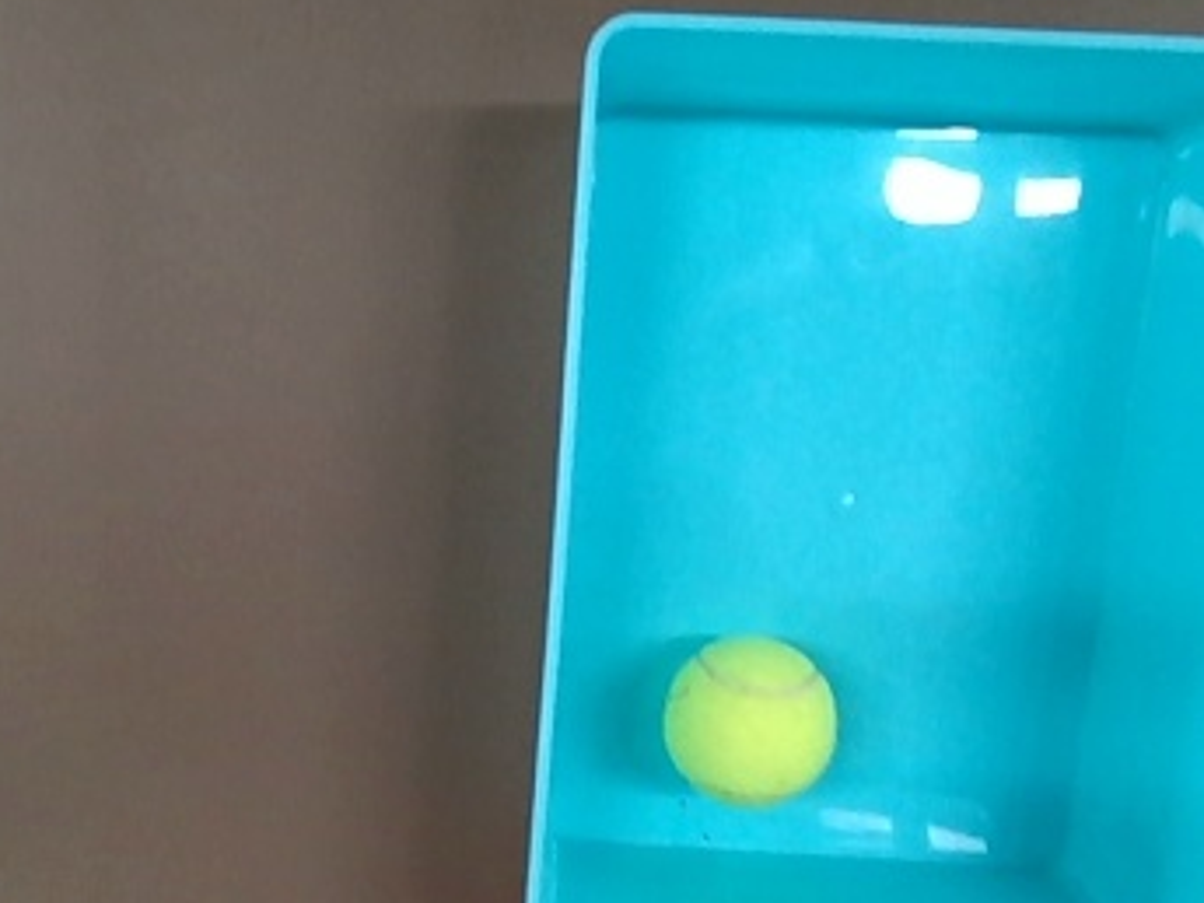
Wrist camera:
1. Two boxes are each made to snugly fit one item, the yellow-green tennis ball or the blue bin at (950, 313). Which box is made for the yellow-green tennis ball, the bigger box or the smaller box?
the smaller box
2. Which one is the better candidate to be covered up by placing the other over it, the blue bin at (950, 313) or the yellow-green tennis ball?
the yellow-green tennis ball
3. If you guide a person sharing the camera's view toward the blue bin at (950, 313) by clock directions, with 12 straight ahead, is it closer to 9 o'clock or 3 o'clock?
3 o'clock
